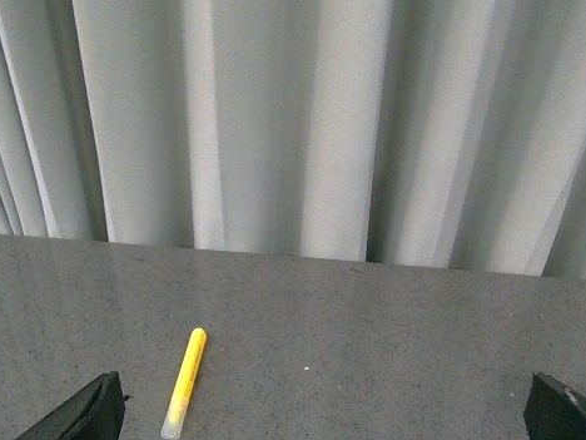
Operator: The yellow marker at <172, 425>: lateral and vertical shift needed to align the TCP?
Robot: 0.091 m to the left, then 0.229 m down
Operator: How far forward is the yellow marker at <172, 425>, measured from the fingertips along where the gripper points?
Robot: 0.217 m
